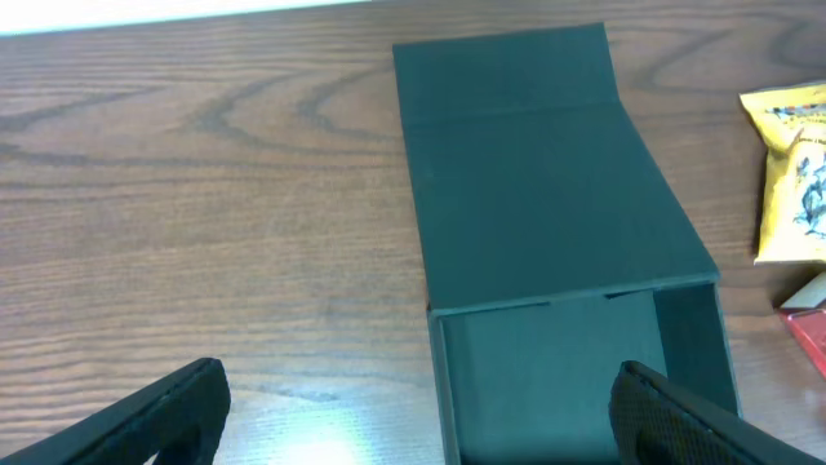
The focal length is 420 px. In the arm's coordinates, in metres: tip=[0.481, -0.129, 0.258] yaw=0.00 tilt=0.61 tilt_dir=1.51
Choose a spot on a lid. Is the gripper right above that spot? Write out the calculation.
Lid: at (555, 220)
Going straight down, the gripper lands at: (401, 319)
Gap right in the picture ~ 0.111 m
Gap up in the picture ~ 0.075 m
Picture right, in the arm's axes = (cos(yaw), sin(yaw)) = (cos(0.00), sin(0.00)) = (1.000, 0.000)
Picture up, in the arm's axes = (-sin(yaw), cos(yaw)) = (0.000, 1.000)
Move = gap right * picture right + gap up * picture up = 0.111 * (1.000, 0.000) + 0.075 * (0.000, 1.000) = (0.111, 0.075) m
Target = tip + move = (0.481, -0.129) + (0.111, 0.075) = (0.592, -0.054) m
Distance to move = sqrt(0.111**2 + 0.075**2) = 0.134 m
Lined up (within 0.02 m)? 0.134 >= 0.02, so no
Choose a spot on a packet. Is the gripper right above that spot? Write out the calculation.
Packet: at (787, 110)
Going straight down, the gripper lands at: (401, 319)
Gap right in the picture ~ 0.332 m
Gap up in the picture ~ 0.181 m
Picture right, in the arm's axes = (cos(yaw), sin(yaw)) = (cos(0.00), sin(0.00)) = (1.000, 0.000)
Picture up, in the arm's axes = (-sin(yaw), cos(yaw)) = (0.000, 1.000)
Move = gap right * picture right + gap up * picture up = 0.332 * (1.000, 0.000) + 0.181 * (0.000, 1.000) = (0.332, 0.181) m
Target = tip + move = (0.481, -0.129) + (0.332, 0.181) = (0.813, 0.052) m
Distance to move = sqrt(0.332**2 + 0.181**2) = 0.378 m
Lined up (within 0.02 m)? 0.378 >= 0.02, so no
